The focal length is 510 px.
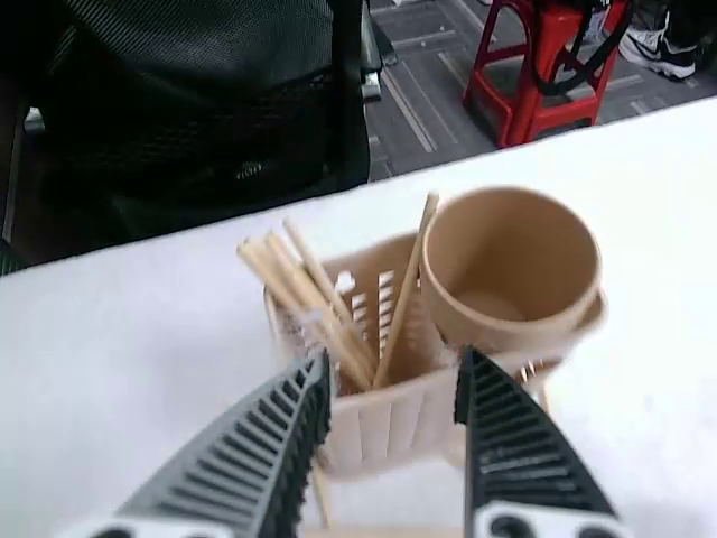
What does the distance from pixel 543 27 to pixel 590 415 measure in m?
1.11

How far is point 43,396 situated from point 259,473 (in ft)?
1.04

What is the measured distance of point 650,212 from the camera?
40.4cm

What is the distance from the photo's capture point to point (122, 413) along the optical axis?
1.089 feet

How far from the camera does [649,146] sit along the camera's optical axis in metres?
0.44

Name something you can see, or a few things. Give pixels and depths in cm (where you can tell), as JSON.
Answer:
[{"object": "cup", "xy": [510, 263], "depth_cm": 25.3}, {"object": "black chair", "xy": [192, 101]}, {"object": "red stool", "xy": [542, 67], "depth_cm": 127.6}, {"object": "basket", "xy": [387, 420]}]

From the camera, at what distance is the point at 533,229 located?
23.4 centimetres

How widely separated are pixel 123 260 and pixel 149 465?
0.16m

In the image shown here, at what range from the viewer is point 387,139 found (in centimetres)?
149.9

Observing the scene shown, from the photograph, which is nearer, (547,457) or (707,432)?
(547,457)

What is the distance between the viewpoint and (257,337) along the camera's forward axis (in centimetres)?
36.5

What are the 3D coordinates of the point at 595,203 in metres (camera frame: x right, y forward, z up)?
(0.198, 0.407, 0.047)

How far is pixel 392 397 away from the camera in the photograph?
226 millimetres

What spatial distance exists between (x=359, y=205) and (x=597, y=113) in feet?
4.59

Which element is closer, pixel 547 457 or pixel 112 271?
pixel 547 457

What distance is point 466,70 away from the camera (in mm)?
1649

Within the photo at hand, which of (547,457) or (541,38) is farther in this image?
(541,38)

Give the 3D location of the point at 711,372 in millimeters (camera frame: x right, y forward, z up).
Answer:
(247, 345, -74)
